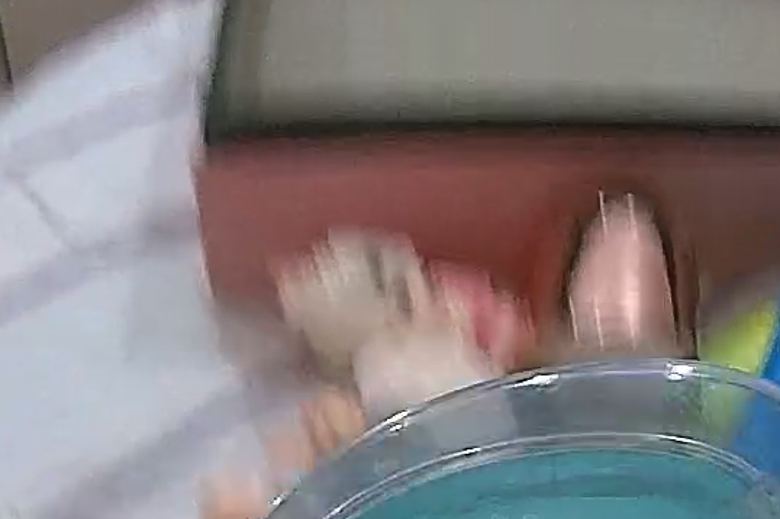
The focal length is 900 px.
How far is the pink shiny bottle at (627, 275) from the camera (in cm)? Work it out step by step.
Physical span: about 2.5 cm
Endpoints: (570, 276), (669, 275)
Span in pixels = sqrt((669 - 570)^2 + (276 - 275)^2) = 99 px
Distance = focal length * physical span / span in pixels = 900 * 2.5 / 99 = 22.7 cm
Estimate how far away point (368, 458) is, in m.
0.12
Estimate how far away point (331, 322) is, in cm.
19.7
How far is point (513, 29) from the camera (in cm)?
34.8
